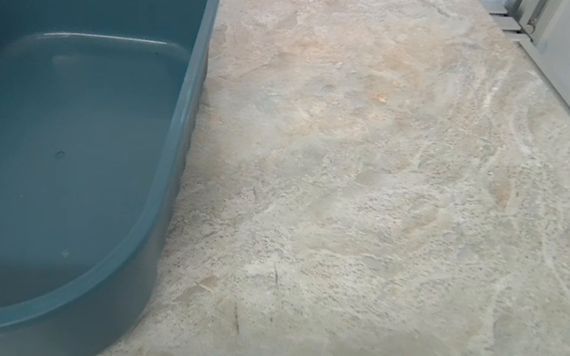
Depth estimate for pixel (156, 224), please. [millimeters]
It's 138 mm away.

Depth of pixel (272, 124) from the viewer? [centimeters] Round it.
The camera is 27 cm from pixel (272, 124).

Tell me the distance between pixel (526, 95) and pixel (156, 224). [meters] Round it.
I'd say 0.29 m.

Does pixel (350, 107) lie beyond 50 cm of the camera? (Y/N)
N

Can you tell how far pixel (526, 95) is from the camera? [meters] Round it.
That's 0.32 m.

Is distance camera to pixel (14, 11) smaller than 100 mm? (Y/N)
N

